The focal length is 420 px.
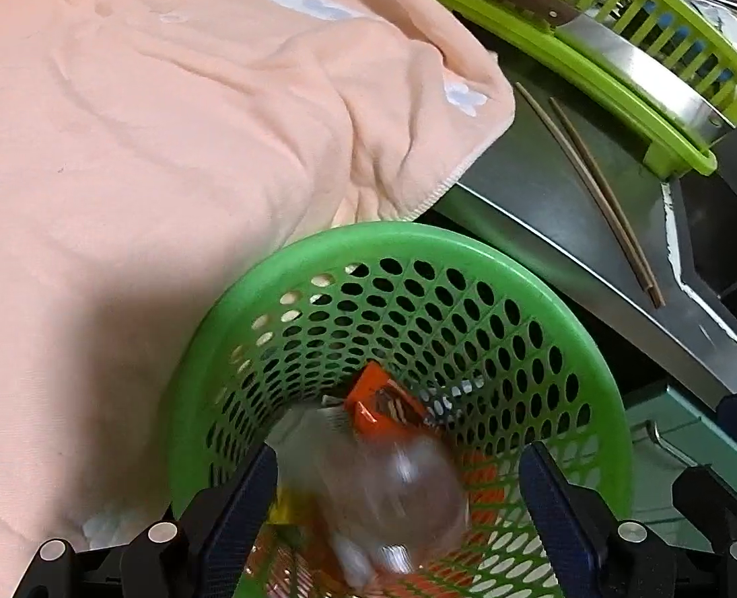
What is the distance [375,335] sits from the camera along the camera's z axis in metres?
0.341

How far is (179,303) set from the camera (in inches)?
6.52

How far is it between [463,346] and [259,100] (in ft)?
0.765

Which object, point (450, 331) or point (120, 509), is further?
point (450, 331)

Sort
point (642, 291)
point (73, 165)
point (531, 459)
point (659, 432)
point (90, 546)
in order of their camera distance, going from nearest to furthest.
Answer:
point (531, 459) < point (90, 546) < point (73, 165) < point (642, 291) < point (659, 432)

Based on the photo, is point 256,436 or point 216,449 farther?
point 256,436

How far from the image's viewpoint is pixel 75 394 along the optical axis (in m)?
0.129

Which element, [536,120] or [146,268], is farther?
[536,120]

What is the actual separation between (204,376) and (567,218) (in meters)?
0.248

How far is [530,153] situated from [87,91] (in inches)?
12.63

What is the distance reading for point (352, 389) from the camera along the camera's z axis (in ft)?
1.206

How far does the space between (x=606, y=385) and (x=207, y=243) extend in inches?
9.88

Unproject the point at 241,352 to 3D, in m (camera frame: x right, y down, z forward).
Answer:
(-0.071, 0.028, 0.223)

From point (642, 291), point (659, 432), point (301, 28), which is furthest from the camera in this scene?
point (659, 432)

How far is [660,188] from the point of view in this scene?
13.91 inches

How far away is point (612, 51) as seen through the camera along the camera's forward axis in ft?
0.921

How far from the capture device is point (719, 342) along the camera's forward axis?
0.860 feet

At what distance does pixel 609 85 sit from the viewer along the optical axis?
0.306 m

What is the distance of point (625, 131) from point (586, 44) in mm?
146

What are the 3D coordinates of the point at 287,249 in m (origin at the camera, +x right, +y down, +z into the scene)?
(-0.044, -0.027, 0.222)

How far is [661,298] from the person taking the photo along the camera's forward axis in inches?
9.70

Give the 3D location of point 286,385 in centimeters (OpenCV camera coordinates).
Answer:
(-6.8, 7.0, 33.1)

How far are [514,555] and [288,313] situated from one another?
23.6 centimetres
